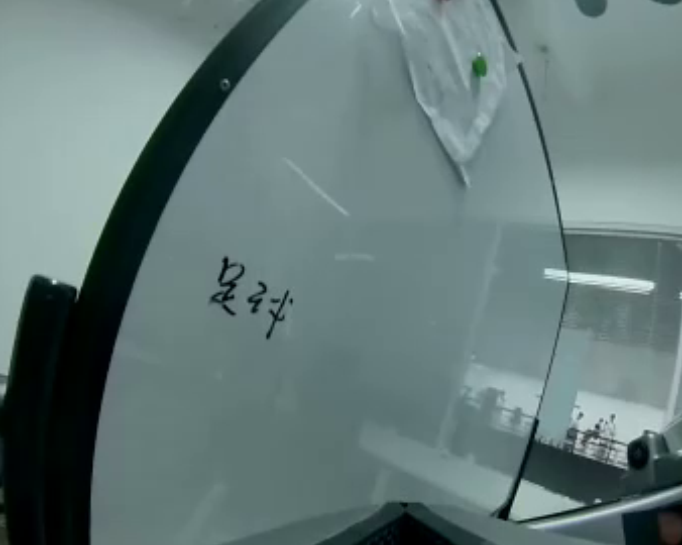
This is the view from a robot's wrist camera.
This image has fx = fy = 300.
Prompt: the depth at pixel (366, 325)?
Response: ~230 millimeters

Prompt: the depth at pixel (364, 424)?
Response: ~233 millimeters

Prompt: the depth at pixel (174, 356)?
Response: ~139 millimeters

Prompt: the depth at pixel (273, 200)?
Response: ~176 millimeters

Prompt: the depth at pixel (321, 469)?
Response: ~200 millimeters

